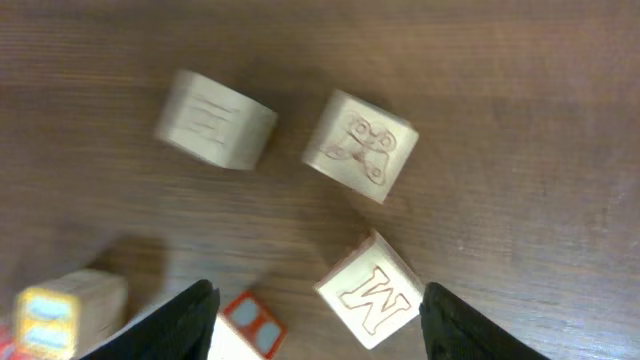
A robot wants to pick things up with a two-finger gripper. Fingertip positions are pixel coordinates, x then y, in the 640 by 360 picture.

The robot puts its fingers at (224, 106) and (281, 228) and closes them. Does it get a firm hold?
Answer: No

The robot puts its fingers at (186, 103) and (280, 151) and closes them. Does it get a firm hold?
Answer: Yes

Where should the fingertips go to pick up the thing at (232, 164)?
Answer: [[155, 161], [320, 94]]

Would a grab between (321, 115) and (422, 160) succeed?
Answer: Yes

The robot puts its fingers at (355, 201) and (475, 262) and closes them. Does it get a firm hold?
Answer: No

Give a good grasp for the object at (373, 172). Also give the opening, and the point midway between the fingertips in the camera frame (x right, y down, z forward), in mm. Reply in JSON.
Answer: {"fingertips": [[307, 122], [423, 180]], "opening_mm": 53, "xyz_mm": [19, -12, 134]}

